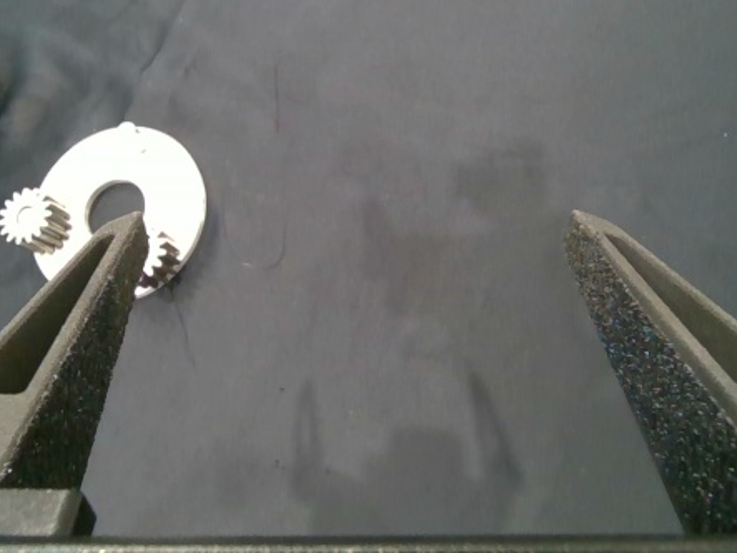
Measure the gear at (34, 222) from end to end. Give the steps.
Real size ≈ 4.7 cm
Edges: (6, 204), (63, 241)
Size in the image = √((63 − 6)² + (241 − 204)²) = 68 px
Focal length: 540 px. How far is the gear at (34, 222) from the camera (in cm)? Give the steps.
Distance from the camera = focal length × real size / size in the image = 540 × 4.7 / 68 = 37.3 cm
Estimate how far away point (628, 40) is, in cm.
37.5
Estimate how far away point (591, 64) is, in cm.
37.5
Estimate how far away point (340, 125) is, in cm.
39.6
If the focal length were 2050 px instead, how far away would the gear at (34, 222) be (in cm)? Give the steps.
Distance from the camera = focal length × real size / size in the image = 2050 × 4.7 / 68 = 141.7 cm
